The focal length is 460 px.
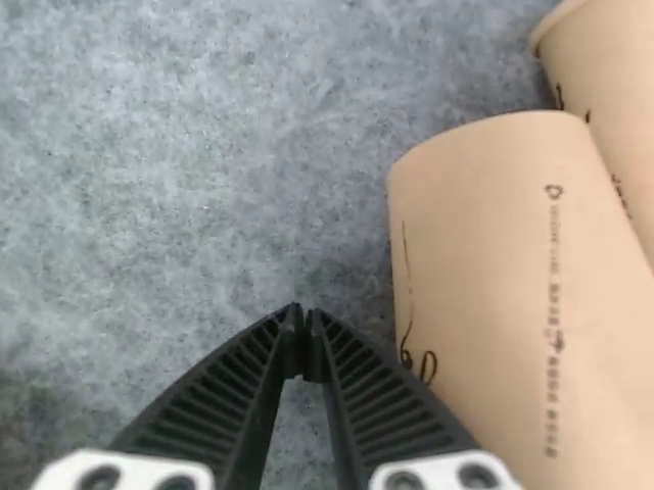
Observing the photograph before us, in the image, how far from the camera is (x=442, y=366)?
0.104 meters

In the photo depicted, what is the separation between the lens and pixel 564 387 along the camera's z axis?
89 mm

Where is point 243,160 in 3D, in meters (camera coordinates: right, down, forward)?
(-0.030, -0.028, 0.150)

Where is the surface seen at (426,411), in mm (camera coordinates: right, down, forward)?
(17, 32, 88)

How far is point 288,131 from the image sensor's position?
0.152m

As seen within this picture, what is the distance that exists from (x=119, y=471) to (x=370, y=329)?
0.086 m

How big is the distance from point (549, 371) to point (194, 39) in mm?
144

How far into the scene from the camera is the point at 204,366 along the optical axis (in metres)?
0.100

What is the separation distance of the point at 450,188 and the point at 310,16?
8.9cm

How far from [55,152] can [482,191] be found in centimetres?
13.0

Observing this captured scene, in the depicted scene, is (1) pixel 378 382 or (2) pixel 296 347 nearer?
(1) pixel 378 382

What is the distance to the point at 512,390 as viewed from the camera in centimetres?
9.3

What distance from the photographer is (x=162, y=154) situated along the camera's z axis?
5.85 inches

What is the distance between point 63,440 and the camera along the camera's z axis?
0.439ft

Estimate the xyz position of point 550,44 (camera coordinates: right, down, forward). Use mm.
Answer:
(60, -56, 129)

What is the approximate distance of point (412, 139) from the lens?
0.507 ft

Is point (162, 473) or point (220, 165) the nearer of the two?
point (162, 473)

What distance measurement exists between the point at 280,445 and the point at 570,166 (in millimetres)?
110

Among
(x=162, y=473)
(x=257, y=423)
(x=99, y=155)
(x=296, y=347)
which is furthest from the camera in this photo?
(x=99, y=155)

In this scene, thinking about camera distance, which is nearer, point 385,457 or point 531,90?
point 385,457

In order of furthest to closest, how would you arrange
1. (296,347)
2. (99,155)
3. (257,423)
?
1. (99,155)
2. (296,347)
3. (257,423)

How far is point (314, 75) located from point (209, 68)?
35 mm

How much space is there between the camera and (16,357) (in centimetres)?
13.6
